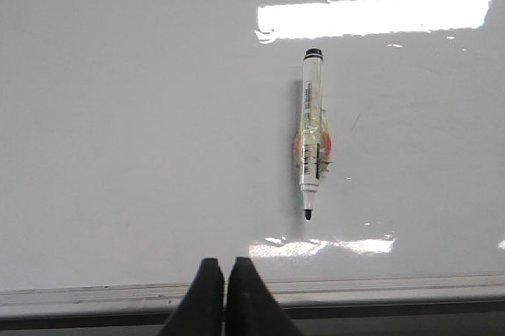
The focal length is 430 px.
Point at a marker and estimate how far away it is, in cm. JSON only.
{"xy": [311, 99], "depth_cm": 33.8}
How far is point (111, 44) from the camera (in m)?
0.38
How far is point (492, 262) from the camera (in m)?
0.33
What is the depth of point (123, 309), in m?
0.32
